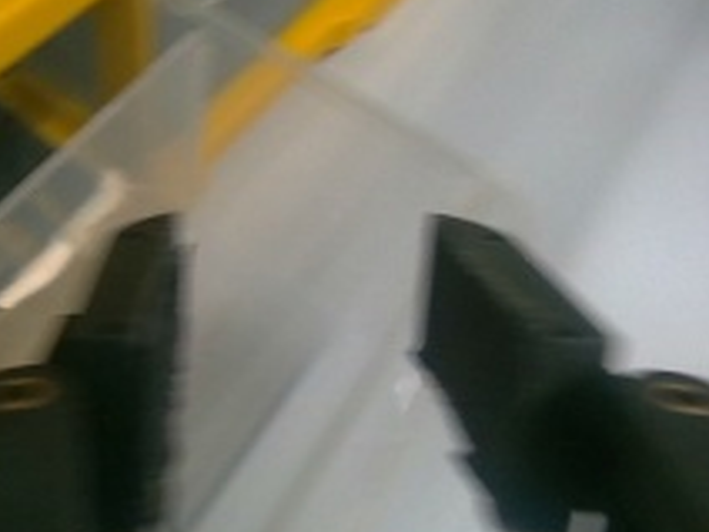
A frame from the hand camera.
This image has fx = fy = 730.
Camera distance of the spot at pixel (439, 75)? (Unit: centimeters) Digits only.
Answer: 30.0
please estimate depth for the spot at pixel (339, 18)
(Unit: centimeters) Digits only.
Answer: 27.0
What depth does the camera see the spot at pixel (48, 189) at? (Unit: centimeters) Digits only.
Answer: 12.6
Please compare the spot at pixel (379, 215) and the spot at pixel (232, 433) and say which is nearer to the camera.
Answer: spot at pixel (232, 433)
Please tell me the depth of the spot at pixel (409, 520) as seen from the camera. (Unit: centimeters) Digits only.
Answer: 21.0
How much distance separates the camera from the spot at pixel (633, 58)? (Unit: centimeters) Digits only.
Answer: 32.9
